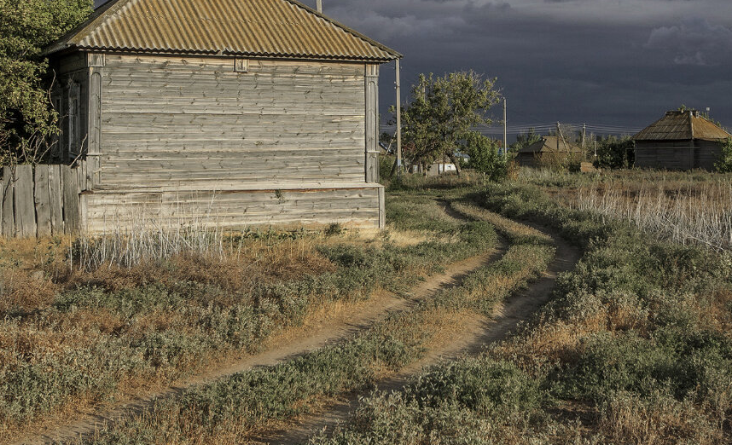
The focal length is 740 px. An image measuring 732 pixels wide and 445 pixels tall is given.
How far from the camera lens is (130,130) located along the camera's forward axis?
15986 millimetres

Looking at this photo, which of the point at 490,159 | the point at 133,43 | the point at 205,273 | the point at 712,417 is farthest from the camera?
the point at 490,159

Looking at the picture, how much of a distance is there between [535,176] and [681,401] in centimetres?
2916

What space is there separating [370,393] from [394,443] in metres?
1.84

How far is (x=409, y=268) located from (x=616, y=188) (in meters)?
17.8

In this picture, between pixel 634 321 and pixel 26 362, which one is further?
pixel 634 321

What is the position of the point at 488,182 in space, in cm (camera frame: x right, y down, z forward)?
(570, -185, 3431)

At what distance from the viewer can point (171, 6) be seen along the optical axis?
1726 centimetres

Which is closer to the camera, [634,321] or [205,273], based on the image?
[634,321]

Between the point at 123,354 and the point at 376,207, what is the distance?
10887 mm

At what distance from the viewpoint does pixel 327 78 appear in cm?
1743

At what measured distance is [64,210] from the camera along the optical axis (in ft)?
50.4

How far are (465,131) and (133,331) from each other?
35338 mm

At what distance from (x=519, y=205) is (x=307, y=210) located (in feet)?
29.6

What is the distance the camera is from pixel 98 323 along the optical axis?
29.1 feet

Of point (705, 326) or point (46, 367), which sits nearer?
point (46, 367)

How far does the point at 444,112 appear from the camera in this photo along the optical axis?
4248 cm

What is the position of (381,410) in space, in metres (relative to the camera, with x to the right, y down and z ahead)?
(0.13, 1.49, 5.95)

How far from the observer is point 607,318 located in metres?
9.44

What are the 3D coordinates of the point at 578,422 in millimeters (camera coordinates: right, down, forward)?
(1754, 1645, 6126)

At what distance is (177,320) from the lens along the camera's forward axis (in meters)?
9.15

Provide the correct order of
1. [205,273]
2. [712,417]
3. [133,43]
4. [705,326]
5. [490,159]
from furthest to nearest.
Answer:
[490,159]
[133,43]
[205,273]
[705,326]
[712,417]

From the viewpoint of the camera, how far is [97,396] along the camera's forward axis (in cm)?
715
